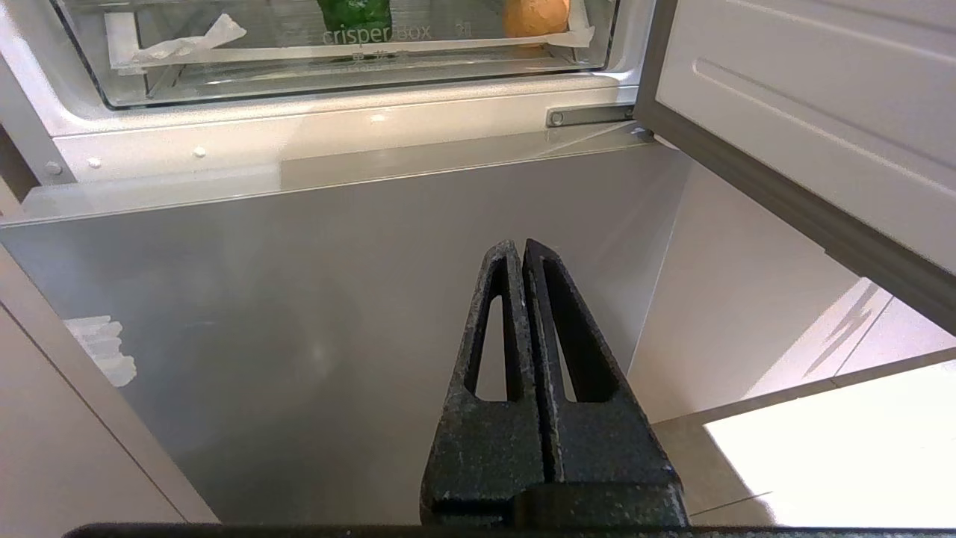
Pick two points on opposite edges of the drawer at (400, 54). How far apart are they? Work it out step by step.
Actual span ~ 44.8 cm
Endpoints: (80, 54), (610, 54)
Span in pixels = 610 - 80 = 530 px
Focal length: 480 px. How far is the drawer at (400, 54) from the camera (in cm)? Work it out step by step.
Depth = focal length * actual span / span in pixels = 480 * 44.8 / 530 = 40.6 cm
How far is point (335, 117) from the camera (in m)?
0.430
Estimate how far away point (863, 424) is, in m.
1.157
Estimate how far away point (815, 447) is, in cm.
110.7
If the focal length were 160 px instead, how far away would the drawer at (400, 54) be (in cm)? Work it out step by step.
Depth = focal length * actual span / span in pixels = 160 * 44.8 / 530 = 13.5 cm
